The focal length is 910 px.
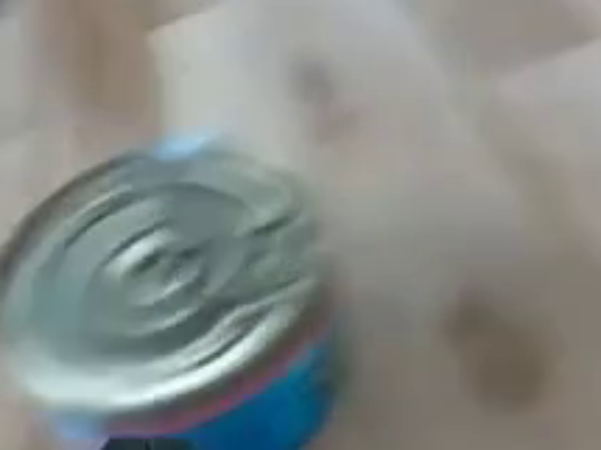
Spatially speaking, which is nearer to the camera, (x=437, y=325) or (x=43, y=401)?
(x=43, y=401)

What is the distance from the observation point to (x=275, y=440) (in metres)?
0.210

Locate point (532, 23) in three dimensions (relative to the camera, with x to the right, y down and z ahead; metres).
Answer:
(0.070, -0.062, 0.320)

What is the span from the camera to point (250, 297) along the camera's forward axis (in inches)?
7.91

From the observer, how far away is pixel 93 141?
331 millimetres

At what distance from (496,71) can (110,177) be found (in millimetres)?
135

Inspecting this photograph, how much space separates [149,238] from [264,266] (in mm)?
29

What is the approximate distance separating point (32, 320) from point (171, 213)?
0.042 meters

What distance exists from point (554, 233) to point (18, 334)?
0.139 metres

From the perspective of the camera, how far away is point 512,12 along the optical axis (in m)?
0.326

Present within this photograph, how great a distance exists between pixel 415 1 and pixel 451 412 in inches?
6.89

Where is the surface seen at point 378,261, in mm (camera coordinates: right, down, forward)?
(20, 10, 258)

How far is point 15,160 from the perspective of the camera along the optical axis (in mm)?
334

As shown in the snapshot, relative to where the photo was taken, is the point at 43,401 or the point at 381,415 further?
the point at 381,415

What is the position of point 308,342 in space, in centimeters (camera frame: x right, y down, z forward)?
(0.1, 2.6, 20.5)

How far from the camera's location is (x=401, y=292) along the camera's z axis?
24.9cm

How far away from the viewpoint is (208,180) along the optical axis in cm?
22.3

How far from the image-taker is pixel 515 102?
11.55 inches

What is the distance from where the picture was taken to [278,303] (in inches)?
7.86

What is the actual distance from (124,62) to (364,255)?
15.4 cm
